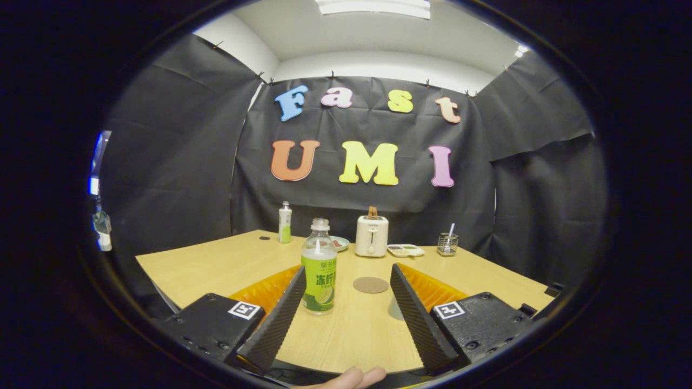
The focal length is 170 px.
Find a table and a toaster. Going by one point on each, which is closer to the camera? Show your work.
Table: at (216, 265), depth ≈ 35.4 cm
Toaster: at (371, 236), depth ≈ 65.5 cm
Depths: 35.4 < 65.5
Closer: table
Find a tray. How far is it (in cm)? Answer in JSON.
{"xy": [405, 250], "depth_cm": 71.8}
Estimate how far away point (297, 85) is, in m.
1.082
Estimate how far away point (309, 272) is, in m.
0.245
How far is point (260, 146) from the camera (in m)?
1.012
